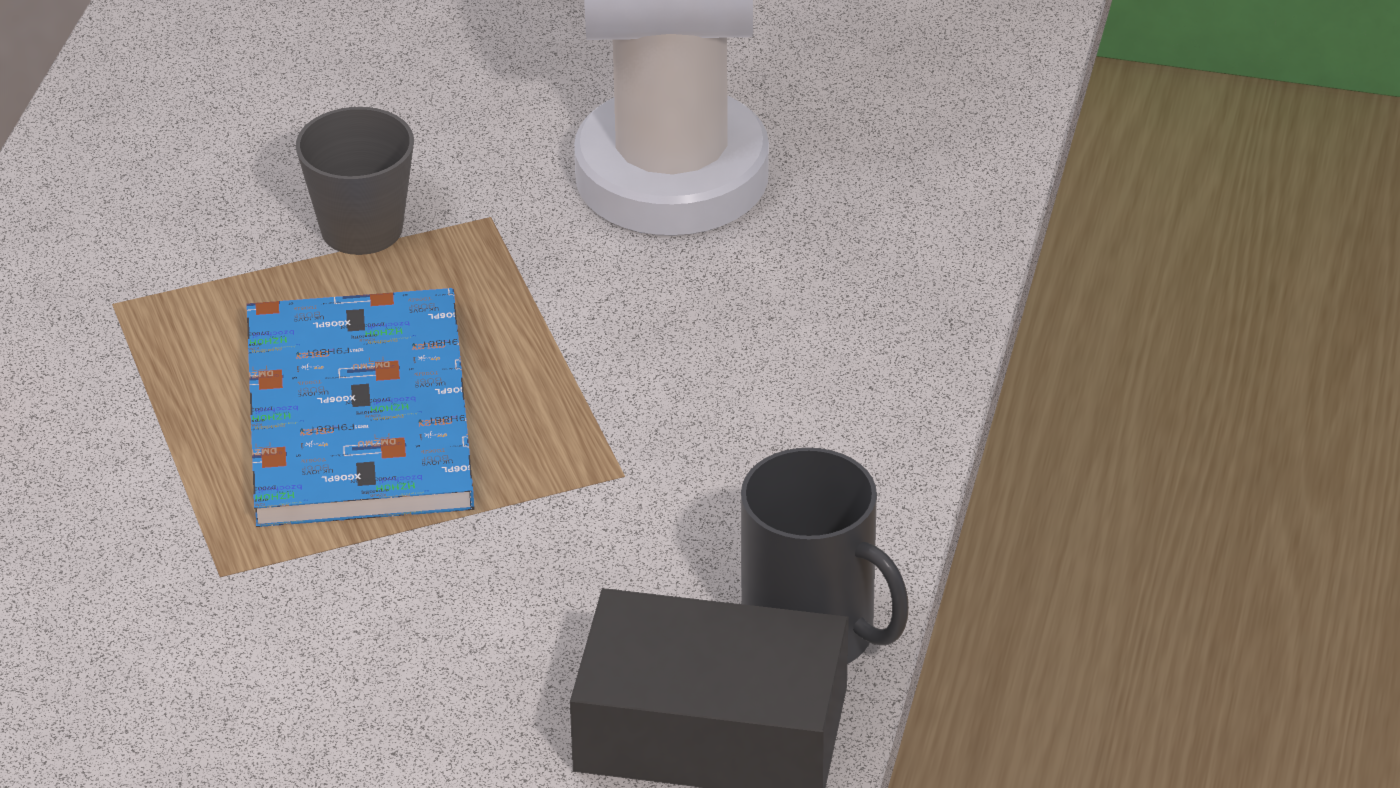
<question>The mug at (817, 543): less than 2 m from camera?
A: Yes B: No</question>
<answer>B</answer>
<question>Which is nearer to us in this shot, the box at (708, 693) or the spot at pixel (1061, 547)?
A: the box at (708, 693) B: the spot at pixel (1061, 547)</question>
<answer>A</answer>
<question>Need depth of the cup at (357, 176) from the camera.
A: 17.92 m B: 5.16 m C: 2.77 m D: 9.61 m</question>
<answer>C</answer>
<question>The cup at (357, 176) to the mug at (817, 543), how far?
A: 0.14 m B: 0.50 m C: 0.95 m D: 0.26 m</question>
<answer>B</answer>
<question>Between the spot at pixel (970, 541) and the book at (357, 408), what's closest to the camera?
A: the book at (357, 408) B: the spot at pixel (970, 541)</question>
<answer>A</answer>
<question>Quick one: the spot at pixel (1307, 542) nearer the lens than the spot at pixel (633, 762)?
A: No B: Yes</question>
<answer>A</answer>
